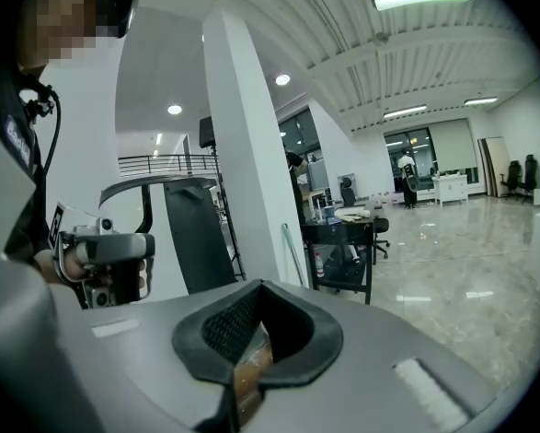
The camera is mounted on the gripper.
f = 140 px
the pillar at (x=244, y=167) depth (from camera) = 501 mm
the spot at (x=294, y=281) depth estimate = 543 mm
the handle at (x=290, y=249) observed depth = 530 mm
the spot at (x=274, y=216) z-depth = 483 mm
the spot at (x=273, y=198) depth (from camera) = 481 mm
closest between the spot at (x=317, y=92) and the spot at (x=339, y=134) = The spot at (x=317, y=92)
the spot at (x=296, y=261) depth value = 555 mm
